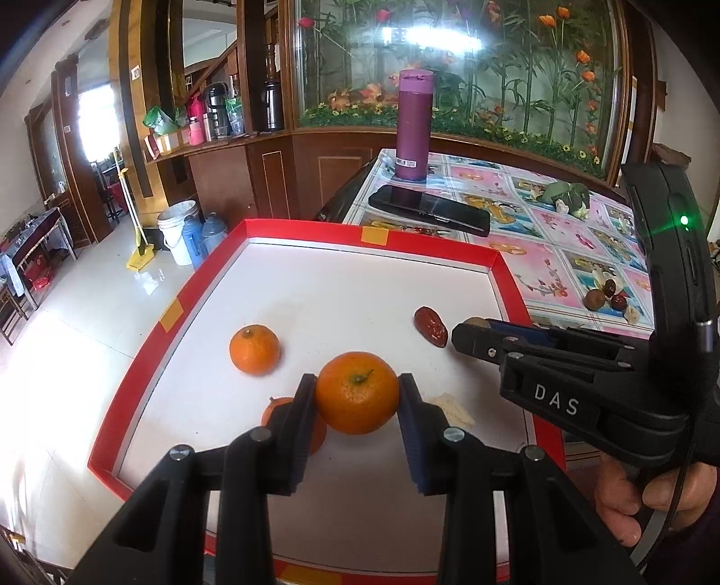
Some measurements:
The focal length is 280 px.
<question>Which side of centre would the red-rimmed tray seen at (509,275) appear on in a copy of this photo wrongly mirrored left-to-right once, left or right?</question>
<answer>Left.</answer>
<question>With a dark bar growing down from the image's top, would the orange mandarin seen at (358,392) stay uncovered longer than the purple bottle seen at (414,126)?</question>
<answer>Yes.</answer>
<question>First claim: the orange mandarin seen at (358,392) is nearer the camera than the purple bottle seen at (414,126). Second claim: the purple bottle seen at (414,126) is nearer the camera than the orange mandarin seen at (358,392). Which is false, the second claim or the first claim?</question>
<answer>The second claim.</answer>
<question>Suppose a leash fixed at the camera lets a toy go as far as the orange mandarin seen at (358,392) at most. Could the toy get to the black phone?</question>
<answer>No.</answer>
